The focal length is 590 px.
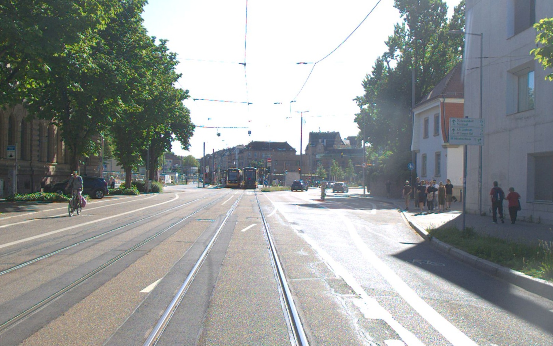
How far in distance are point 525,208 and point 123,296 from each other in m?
20.8

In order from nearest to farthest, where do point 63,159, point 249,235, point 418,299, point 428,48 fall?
point 418,299 < point 249,235 < point 63,159 < point 428,48

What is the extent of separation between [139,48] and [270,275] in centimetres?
2935

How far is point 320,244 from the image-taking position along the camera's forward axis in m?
14.8

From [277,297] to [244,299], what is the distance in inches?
20.2

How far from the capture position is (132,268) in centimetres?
999

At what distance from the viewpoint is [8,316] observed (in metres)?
6.64

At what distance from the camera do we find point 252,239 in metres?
15.4

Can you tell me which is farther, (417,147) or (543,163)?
(417,147)

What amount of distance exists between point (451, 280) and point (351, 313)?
3.34 meters

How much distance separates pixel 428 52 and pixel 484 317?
63.7 meters

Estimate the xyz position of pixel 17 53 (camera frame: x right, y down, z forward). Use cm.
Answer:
(-919, -404, 2118)

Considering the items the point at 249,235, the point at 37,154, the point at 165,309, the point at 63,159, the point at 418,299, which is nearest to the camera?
the point at 165,309

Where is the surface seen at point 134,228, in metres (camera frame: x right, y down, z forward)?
(-4.32, 1.60, 18.03)

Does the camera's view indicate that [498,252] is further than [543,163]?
No

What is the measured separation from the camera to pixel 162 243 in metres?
13.8

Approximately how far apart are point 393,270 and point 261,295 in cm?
322

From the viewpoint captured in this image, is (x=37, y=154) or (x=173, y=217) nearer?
(x=173, y=217)

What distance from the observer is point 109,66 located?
3256 cm

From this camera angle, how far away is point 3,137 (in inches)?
1570

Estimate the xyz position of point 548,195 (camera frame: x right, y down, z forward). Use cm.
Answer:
(1075, 86, 2308)

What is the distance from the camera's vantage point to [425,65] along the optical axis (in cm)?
6752

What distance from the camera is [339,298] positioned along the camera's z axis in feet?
25.3
